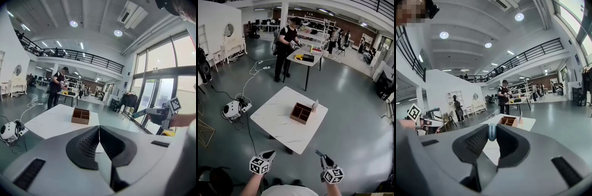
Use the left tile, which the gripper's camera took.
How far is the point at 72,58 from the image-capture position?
3778 millimetres

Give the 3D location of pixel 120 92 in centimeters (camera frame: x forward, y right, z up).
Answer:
(409.7, 167.9, 40.8)

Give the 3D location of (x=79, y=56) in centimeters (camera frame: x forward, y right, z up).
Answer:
(378.6, -145.7, 317.2)

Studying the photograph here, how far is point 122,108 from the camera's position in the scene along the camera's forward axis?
379.7cm

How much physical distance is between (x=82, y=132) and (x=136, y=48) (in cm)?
533.2

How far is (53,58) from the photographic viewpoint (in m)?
3.296

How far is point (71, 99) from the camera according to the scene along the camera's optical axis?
3.977m

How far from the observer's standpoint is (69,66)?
3964mm

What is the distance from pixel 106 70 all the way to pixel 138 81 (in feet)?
7.413

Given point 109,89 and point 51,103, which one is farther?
point 109,89

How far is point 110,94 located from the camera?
481.3 centimetres

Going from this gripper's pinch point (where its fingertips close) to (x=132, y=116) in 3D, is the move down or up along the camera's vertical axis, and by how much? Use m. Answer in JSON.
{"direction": "down", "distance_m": 0.054}

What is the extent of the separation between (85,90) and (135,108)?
4.384m

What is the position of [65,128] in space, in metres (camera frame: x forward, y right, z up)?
(0.464, -0.301, -0.285)

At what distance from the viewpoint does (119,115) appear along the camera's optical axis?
3.270 m

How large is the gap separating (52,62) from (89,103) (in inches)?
170.13

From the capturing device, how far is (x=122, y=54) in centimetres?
415.3

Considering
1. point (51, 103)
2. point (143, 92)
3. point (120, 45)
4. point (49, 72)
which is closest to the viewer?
point (51, 103)

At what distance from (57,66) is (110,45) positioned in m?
4.543

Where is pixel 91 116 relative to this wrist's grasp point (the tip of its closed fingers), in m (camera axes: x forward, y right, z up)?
(0.724, -0.107, -0.230)

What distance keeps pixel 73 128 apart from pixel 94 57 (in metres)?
4.835

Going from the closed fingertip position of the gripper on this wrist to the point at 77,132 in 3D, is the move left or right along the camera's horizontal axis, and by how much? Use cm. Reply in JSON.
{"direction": "left", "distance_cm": 3.8}

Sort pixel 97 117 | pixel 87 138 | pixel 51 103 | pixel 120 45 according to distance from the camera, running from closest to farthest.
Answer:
pixel 87 138
pixel 97 117
pixel 51 103
pixel 120 45

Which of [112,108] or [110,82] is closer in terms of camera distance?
[112,108]

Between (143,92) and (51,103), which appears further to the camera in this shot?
(143,92)

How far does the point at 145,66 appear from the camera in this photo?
242.6 cm

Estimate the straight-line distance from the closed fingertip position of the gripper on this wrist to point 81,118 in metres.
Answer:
0.548
